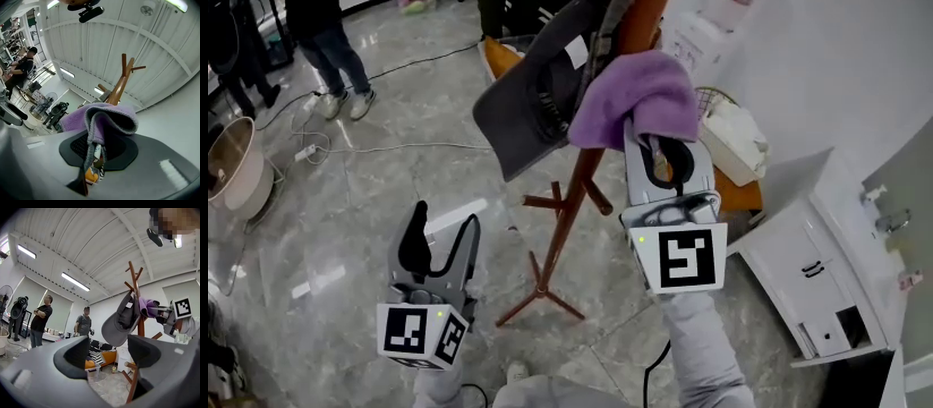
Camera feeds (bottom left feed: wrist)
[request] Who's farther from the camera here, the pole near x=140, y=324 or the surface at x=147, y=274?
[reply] The surface at x=147, y=274.
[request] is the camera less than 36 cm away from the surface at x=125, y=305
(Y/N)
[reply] Y.
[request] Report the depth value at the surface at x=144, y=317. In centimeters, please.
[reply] Around 24.4 cm.
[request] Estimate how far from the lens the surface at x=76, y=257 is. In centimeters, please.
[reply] Around 142.5 cm.
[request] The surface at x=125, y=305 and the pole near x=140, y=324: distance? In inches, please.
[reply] Around 4.8 in.
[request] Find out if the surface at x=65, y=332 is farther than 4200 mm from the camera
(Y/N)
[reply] N.
